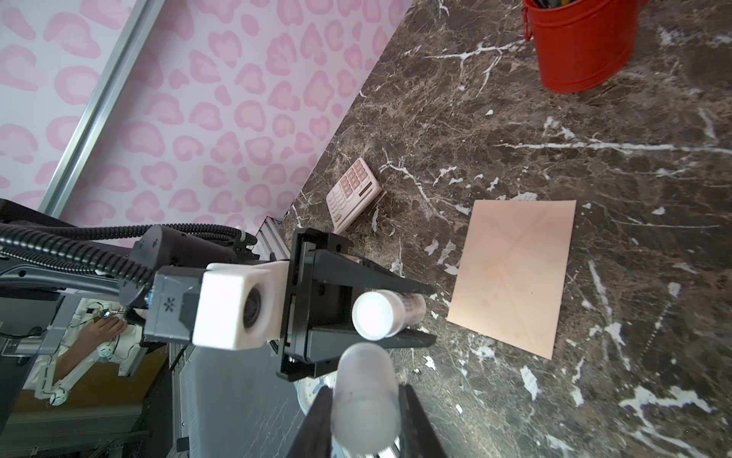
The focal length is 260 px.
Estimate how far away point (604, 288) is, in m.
0.250
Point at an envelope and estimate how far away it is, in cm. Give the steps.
Position in the image: (509, 285)
Opposite edges: (499, 340), (523, 200)
Apparent size = √((523 - 499)² + (340 - 200)²) = 142 px
True size ≈ 15.9 cm
Depth = focal length × true size / apparent size = 260 × 15.9 / 142 = 29.1 cm
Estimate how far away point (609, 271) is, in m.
0.251
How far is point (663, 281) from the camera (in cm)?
22.7
